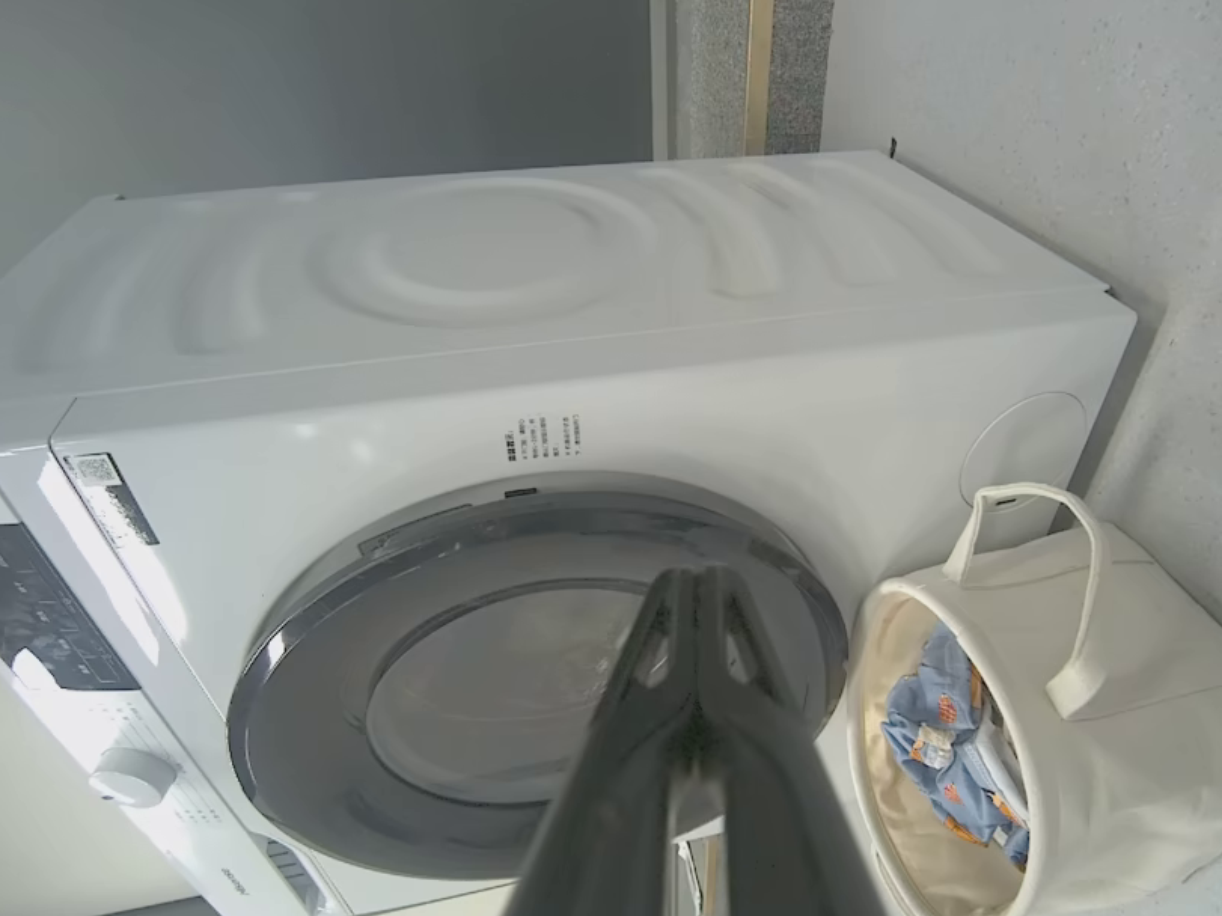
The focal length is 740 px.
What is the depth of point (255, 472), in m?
0.39
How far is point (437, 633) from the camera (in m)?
0.48
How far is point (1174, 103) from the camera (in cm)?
41.7
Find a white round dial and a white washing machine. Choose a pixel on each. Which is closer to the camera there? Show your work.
White round dial: pixel (131, 778), depth: about 52.0 cm
White washing machine: pixel (291, 469), depth: about 39.4 cm
Comparison: 39.4 < 52.0
Closer to the camera: white washing machine
